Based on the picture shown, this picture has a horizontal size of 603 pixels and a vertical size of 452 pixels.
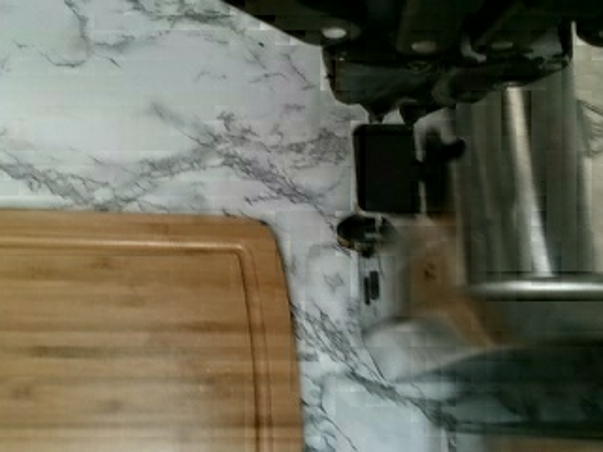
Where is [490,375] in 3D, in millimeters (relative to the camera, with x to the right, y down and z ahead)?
(120, 95, 374)

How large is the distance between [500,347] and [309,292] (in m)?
0.170

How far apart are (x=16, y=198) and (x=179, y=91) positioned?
5.11 inches

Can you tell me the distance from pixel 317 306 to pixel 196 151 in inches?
5.23

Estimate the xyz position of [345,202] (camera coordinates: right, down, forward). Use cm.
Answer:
(3.0, -1.6, 39.8)

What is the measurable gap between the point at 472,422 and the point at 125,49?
342 mm

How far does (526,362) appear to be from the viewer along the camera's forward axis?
0.379 m

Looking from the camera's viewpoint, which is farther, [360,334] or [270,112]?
[270,112]

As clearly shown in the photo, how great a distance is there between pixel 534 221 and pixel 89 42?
0.335 meters

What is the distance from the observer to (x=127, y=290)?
0.345 meters

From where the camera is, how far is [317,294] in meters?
0.376

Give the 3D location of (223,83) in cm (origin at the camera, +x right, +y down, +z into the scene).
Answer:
(-5.6, -10.2, 41.4)

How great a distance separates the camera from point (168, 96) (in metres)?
0.406

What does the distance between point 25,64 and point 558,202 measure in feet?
1.171

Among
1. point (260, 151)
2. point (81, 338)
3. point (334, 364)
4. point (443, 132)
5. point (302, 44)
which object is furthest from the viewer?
point (302, 44)

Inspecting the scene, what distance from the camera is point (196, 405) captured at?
13.02 inches

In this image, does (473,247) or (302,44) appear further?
(302,44)

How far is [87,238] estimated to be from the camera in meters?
0.351

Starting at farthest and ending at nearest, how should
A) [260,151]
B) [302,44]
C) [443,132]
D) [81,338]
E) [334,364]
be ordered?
[302,44] > [260,151] > [334,364] > [81,338] > [443,132]

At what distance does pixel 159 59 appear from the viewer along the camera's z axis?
41.4 centimetres

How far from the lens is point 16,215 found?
0.350m

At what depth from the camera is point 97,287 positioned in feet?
1.126

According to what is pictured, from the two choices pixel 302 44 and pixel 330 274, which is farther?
pixel 302 44
